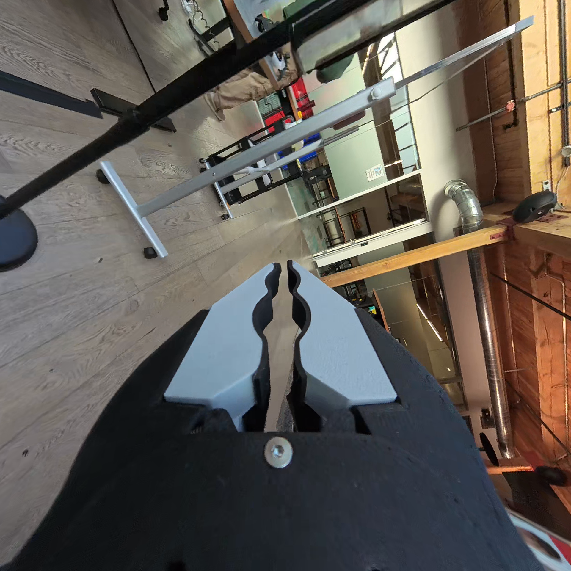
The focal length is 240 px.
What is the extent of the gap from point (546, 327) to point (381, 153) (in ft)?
12.527

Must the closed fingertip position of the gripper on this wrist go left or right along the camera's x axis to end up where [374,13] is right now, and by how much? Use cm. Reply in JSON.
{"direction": "right", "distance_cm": 10.7}

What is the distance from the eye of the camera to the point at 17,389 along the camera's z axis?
61.6 centimetres

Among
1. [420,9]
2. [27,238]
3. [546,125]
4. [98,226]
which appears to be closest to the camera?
[420,9]

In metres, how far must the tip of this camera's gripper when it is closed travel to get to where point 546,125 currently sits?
4.472

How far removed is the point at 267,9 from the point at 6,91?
1052 millimetres

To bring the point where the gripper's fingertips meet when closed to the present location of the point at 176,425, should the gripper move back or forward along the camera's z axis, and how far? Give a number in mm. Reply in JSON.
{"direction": "back", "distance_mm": 94}

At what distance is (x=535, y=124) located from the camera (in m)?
2.838

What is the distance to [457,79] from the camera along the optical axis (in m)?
3.600

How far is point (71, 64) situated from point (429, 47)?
179.88 inches

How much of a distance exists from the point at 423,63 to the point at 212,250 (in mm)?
4381

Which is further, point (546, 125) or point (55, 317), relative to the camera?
point (546, 125)

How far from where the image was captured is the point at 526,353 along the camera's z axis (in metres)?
4.207

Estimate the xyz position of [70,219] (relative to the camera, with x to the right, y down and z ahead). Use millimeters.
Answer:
(-759, -233, 847)

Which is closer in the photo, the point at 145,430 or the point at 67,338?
the point at 145,430

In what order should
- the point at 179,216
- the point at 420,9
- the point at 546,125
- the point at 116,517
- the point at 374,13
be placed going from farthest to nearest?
1. the point at 546,125
2. the point at 179,216
3. the point at 420,9
4. the point at 374,13
5. the point at 116,517

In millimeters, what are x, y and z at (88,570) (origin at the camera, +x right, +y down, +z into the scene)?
(-30, 44, 37)

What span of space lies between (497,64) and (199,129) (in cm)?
414.6

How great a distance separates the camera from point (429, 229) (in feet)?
15.010

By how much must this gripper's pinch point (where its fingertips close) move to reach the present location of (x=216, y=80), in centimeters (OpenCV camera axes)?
(-11.5, -33.0, 24.9)

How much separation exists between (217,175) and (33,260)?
0.632 metres

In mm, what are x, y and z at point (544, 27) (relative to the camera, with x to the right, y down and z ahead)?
(2686, -2670, 2479)

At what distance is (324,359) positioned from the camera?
7.5 cm

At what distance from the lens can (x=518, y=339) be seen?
4.369 metres

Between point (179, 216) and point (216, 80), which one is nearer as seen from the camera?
point (216, 80)

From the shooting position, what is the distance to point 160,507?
43 millimetres

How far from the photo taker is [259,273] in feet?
0.391
